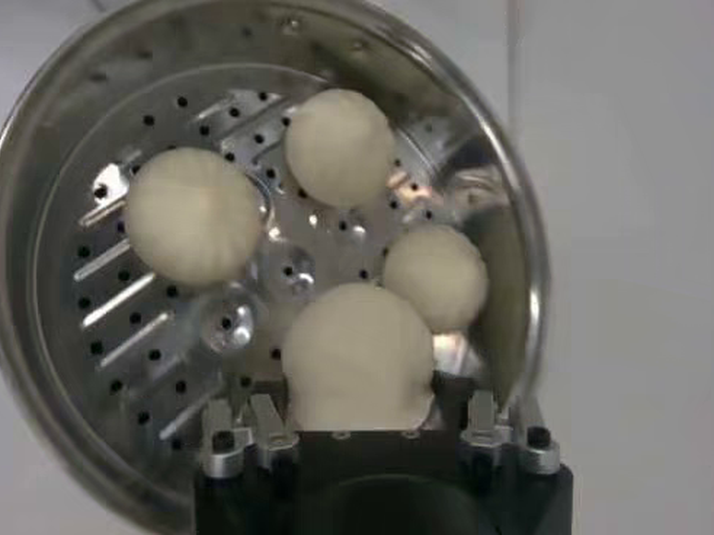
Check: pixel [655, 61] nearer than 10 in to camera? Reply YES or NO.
NO

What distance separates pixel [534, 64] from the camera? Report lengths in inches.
Pixel [534, 64] lies at roughly 24.1 in from the camera.

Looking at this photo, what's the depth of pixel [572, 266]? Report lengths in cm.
From the lens, pixel [572, 266] is about 50.7 cm away.

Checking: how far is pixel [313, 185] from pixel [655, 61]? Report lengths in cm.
Taking depth into account, pixel [313, 185] and pixel [655, 61] are 39.9 cm apart.

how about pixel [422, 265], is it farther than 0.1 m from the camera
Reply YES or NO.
YES

